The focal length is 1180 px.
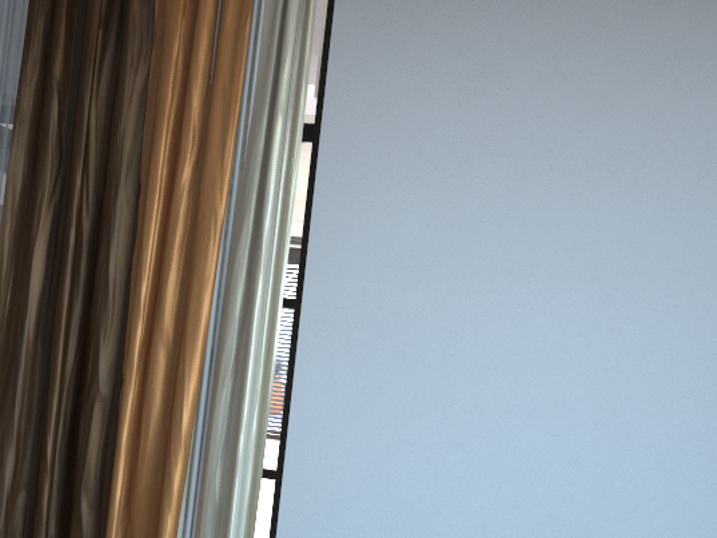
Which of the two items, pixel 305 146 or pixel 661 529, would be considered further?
pixel 305 146

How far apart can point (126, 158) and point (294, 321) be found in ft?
2.25

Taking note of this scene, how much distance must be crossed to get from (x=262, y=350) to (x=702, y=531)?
4.04 ft

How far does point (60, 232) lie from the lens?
3.32 m

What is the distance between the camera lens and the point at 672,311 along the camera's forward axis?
10.2 ft

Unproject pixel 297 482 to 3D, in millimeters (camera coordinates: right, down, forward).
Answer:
(-170, 592, 3253)

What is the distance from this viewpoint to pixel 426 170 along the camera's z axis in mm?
3255

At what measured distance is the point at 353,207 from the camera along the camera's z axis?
328 cm

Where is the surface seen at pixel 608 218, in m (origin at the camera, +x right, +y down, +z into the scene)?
(0.65, -0.13, 3.16)

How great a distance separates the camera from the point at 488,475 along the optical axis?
3.16 m

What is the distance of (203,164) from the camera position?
3263 mm

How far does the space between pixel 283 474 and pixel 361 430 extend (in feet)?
0.83

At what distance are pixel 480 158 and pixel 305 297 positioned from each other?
60 cm

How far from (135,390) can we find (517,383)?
1.05 meters

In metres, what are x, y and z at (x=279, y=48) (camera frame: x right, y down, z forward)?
(-0.22, -0.61, 3.30)

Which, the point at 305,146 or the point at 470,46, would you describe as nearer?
the point at 470,46

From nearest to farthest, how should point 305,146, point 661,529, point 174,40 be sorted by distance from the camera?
point 661,529, point 174,40, point 305,146

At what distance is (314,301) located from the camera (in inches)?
129

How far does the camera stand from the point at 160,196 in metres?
3.31

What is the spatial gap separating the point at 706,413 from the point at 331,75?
1.34m

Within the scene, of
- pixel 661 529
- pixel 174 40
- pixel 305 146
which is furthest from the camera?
pixel 305 146

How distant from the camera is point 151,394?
324 cm

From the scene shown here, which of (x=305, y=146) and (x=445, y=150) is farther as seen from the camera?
(x=305, y=146)
